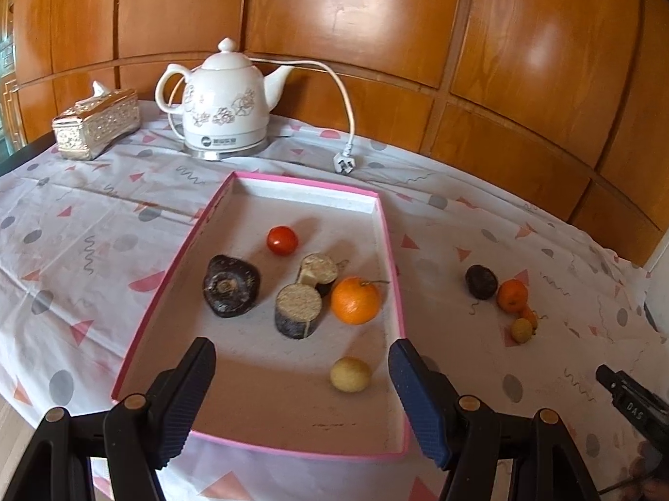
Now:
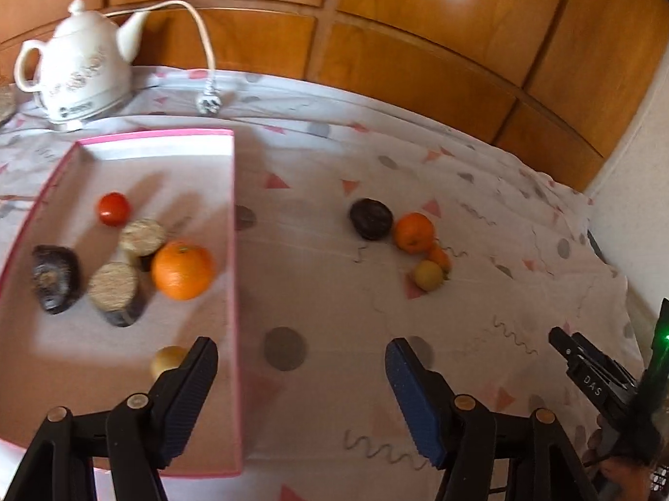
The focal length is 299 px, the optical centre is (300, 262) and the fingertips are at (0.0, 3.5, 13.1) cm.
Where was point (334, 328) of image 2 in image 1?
[458, 361]
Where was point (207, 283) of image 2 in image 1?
[374, 314]
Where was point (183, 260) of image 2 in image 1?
[364, 292]
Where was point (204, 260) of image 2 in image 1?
[376, 296]
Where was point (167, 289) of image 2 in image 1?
[342, 313]
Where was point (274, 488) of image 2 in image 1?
[410, 478]
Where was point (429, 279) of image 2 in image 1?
[522, 333]
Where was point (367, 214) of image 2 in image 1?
[480, 277]
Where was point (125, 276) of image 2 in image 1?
[311, 296]
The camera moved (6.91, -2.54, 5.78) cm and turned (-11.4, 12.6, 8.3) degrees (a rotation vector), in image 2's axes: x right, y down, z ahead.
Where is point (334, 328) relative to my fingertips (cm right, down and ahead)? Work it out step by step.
Same point in image 1: (458, 361)
Lens distortion: too large to triangulate
Estimated depth ≈ 20.6 cm
Right of the camera ≈ 2.4 cm
Down from the camera ≈ 4.7 cm
From the fingertips = (right, down, depth) - fingertips = (2.4, 4.7, 20.6) - (0.0, 3.5, 13.1) = (2.4, 1.2, 7.5) cm
Between the fingers? no
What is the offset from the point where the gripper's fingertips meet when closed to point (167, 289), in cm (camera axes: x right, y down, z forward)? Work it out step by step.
Same point in image 1: (342, 313)
Lens distortion: too large to triangulate
Estimated depth ≈ 17.4 cm
Right of the camera ≈ -8.4 cm
Down from the camera ≈ 1.7 cm
From the fingertips = (right, down, depth) - fingertips = (-8.4, 1.7, 17.4) - (0.0, 3.5, 13.1) = (-8.4, -1.8, 4.3) cm
Between the fingers? no
